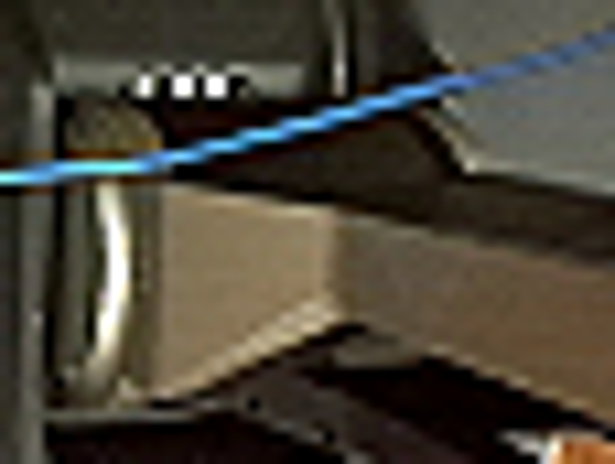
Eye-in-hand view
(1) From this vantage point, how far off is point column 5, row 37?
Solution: 37.0 centimeters.
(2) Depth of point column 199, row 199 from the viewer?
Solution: 31.0 centimeters.
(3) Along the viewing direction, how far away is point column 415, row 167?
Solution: 39.3 centimeters.
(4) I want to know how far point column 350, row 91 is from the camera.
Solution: 50.7 centimeters.
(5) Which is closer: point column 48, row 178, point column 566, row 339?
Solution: Point column 566, row 339.
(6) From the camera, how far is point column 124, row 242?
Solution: 33.8 centimeters.
